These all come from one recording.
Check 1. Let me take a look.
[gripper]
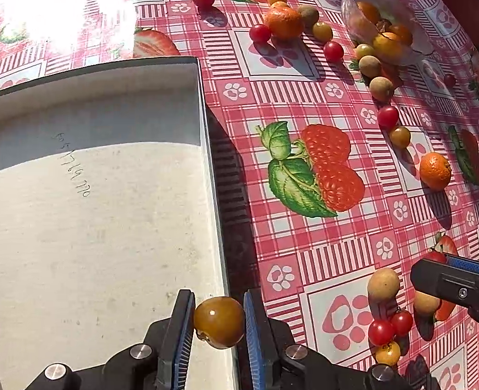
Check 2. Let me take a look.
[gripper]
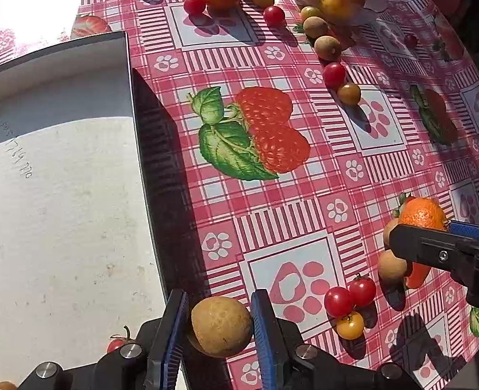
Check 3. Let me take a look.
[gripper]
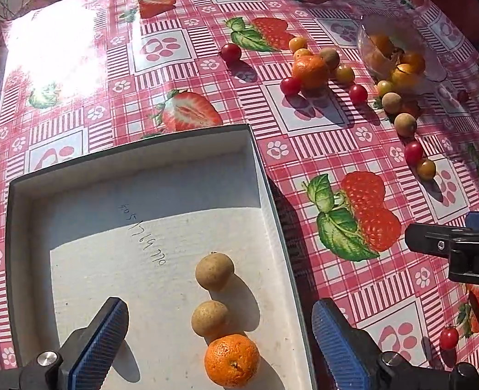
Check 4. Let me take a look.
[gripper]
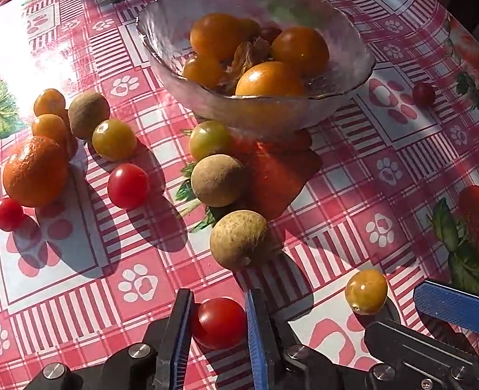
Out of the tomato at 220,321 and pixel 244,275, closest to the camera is the tomato at 220,321.
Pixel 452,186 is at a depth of 159 mm.
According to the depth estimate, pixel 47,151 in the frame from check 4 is 114 mm from the camera.
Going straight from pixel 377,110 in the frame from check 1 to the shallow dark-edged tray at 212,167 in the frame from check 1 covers 187 mm.
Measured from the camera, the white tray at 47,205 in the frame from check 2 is 156 mm away.
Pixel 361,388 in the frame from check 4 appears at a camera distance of 60 mm.
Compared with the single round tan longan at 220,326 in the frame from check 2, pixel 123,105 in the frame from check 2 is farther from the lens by 86 mm.
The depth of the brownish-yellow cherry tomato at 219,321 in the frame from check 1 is 102 mm.
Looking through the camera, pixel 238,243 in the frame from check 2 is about 185 mm away.
